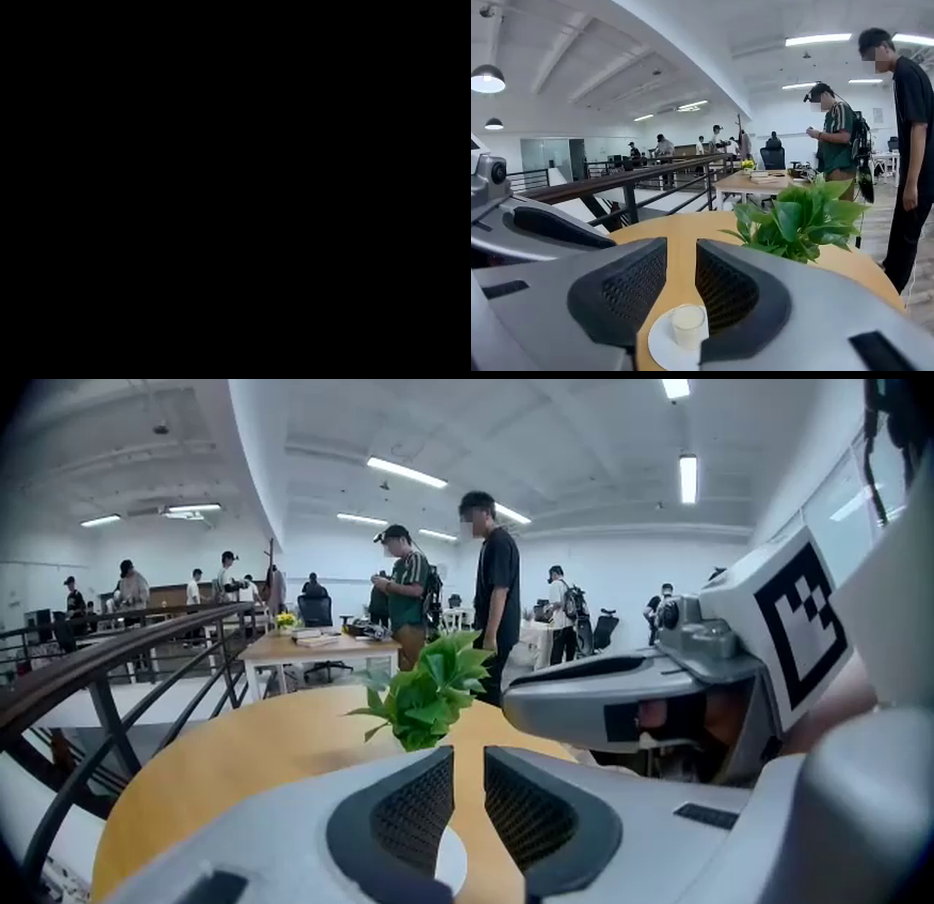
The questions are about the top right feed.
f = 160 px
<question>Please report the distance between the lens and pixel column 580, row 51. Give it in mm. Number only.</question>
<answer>2279</answer>
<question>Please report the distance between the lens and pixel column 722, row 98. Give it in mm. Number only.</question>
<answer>3023</answer>
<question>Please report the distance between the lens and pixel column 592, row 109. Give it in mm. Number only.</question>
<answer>5134</answer>
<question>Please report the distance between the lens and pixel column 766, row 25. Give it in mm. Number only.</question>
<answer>2251</answer>
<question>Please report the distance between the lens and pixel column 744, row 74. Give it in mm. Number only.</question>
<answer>4359</answer>
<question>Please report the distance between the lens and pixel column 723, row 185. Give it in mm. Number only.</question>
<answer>1557</answer>
